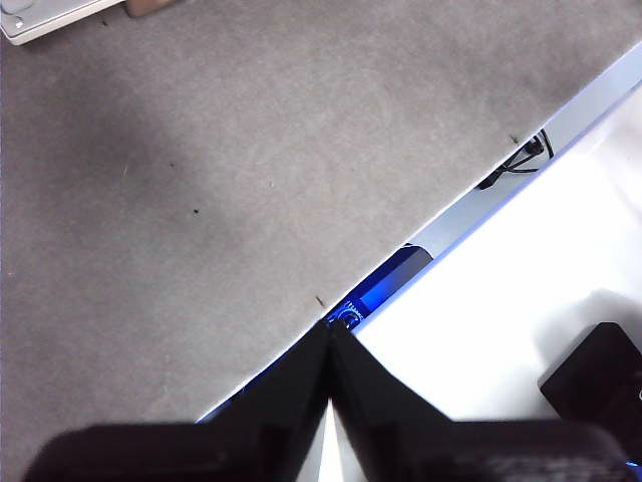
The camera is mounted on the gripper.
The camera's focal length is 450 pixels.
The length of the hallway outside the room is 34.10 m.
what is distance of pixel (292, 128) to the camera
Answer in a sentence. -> The range from the camera to pixel (292, 128) is 34.2 centimeters.
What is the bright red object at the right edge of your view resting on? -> It's black, not red, and rests on a white surface.
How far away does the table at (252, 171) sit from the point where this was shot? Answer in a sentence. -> The depth of the table at (252, 171) is 32.9 centimeters.
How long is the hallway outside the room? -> 34.10 m
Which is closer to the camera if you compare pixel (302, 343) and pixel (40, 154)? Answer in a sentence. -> Between pixel (302, 343) and pixel (40, 154), the one that comes first in depth is pixel (302, 343).
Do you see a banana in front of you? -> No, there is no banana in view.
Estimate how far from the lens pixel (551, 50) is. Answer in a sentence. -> From the lens, pixel (551, 50) is about 41.1 centimeters away.
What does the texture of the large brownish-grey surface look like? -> It looks finely speckled, with a few small dark specks scattered across it.
